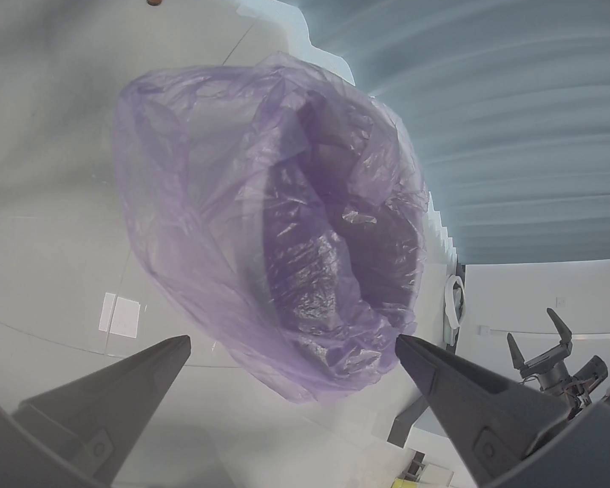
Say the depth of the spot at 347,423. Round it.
58 centimeters
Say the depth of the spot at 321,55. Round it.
50 centimeters
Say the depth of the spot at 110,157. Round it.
20 centimeters
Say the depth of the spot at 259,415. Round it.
36 centimeters
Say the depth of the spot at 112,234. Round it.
21 centimeters
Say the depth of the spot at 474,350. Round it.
159 centimeters
